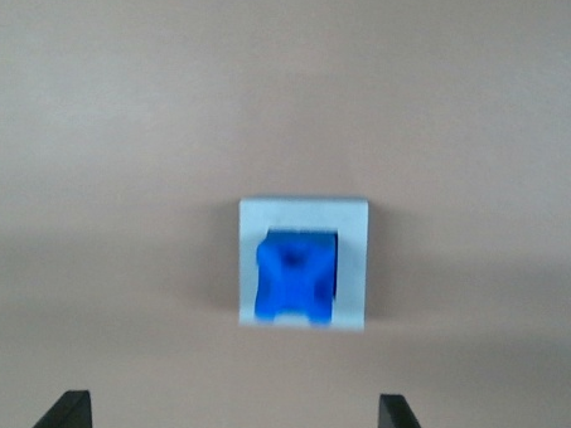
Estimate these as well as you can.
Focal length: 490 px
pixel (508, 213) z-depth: 406 millimeters
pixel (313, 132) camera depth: 414 millimeters
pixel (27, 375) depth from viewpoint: 459 millimeters
